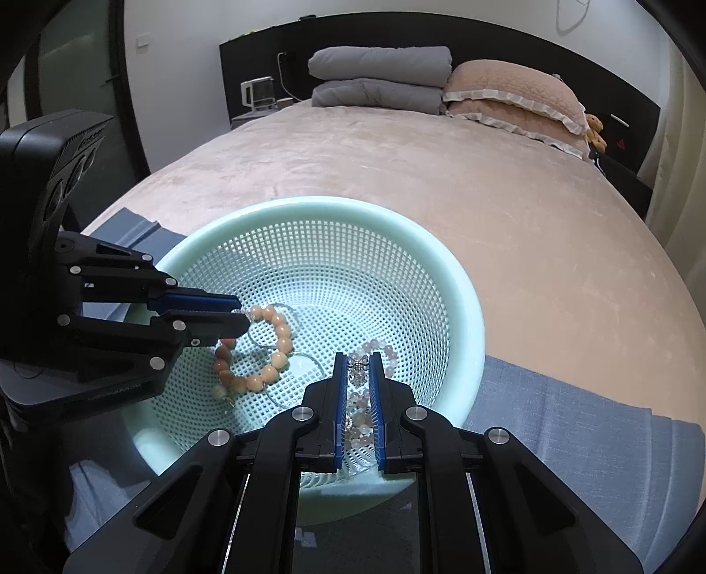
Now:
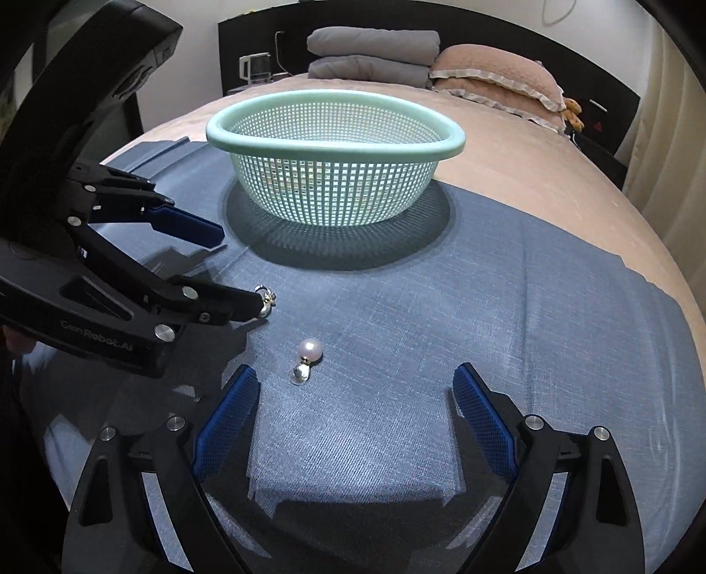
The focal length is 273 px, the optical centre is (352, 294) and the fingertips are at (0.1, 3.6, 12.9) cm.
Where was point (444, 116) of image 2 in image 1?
[454, 264]
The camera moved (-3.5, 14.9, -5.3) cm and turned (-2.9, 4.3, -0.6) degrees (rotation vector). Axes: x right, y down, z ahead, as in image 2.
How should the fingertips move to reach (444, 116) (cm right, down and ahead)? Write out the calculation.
Match in image 1: (454, 264)
Lens distortion: too large to triangulate
Depth ≈ 20.8 cm
Right of the camera ≈ 8.7 cm
Down from the camera ≈ -16.8 cm
From the fingertips = (right, down, depth) - fingertips = (8.7, -16.8, 20.8) - (0.1, 3.6, 12.9) = (8.6, -20.4, 7.9) cm
Would the fingertips close on that exact spot? no
